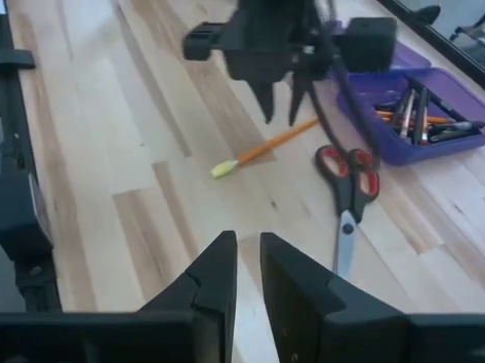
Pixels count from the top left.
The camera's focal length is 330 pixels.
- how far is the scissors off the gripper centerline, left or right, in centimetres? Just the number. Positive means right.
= 13.0
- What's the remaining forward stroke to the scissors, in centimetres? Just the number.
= 22.6
